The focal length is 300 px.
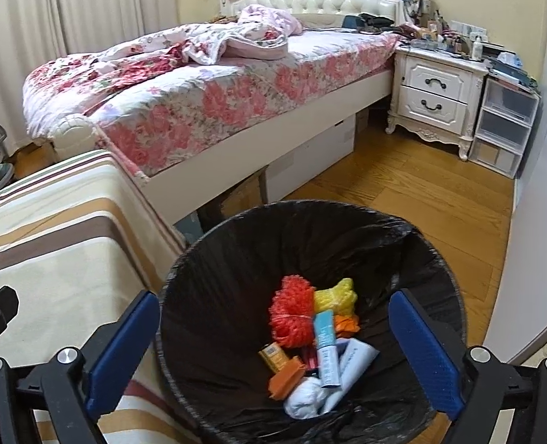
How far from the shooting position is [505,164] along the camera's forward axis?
127.4 cm

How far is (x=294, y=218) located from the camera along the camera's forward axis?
1.121 feet

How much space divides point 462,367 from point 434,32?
196.2 cm

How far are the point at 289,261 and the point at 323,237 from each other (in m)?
0.050

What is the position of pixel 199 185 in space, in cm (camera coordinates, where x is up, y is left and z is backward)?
(10.3, 21.2, -82.6)

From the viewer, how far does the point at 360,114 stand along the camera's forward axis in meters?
1.517

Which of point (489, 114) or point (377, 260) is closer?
point (377, 260)

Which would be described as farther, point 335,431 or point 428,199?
point 428,199

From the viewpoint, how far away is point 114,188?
10.95 inches

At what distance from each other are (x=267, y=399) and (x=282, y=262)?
0.530 ft

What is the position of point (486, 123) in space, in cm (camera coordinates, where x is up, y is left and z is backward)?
(52.7, -116.5, -125.6)

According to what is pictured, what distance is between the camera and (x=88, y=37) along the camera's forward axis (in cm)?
195.9

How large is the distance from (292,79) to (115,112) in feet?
1.931

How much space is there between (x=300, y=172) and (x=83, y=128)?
93.0cm

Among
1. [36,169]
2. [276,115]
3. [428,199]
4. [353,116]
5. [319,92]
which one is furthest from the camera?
[36,169]

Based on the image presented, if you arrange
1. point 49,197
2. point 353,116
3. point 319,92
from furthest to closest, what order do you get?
point 353,116 > point 319,92 > point 49,197

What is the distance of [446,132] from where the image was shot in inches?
55.71

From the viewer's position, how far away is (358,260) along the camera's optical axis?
0.338 meters

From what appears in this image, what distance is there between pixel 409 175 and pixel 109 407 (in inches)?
58.50

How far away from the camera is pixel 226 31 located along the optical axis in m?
0.757

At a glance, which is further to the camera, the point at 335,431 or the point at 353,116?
the point at 353,116

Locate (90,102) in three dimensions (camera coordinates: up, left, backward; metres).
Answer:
(0.270, 0.420, -0.547)

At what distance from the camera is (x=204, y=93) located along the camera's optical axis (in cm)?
68.7
